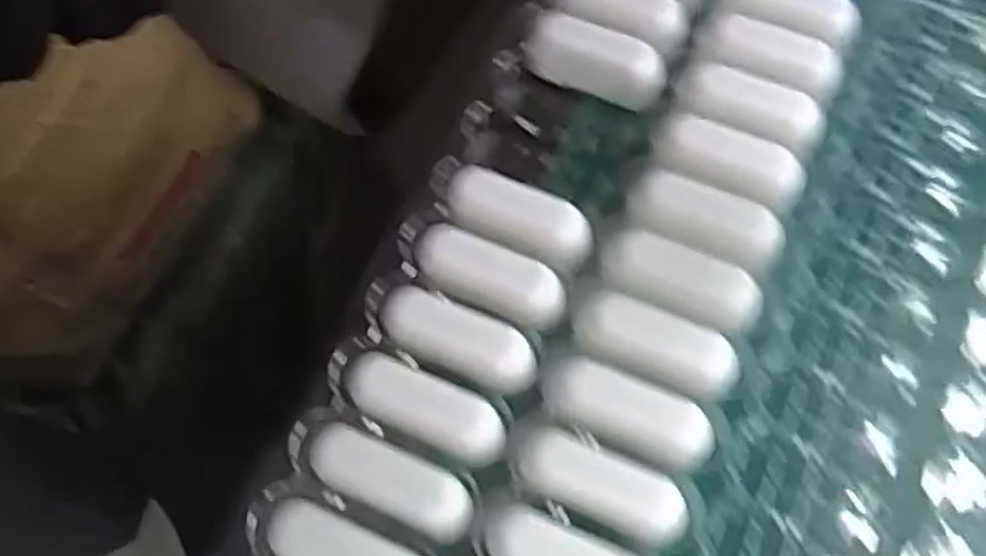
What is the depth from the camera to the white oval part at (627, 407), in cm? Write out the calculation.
Edge pixels: (544, 376), (712, 451)
Actual span parallel to the image plane ≈ 7.2 cm
Span in pixels = √((712 - 544)² + (451 - 376)²) = 184 px
Focal length ≈ 830 px
Depth = focal length · actual span / span in pixels = 830 · 7.2 / 184 = 32.5 cm
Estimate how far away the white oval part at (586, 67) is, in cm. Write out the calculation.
Edge pixels: (528, 37), (664, 84)
Actual span parallel to the image plane ≈ 6.9 cm
Span in pixels = √((664 - 528)² + (84 - 37)²) = 144 px
Depth = focal length · actual span / span in pixels = 830 · 6.9 / 144 = 39.8 cm
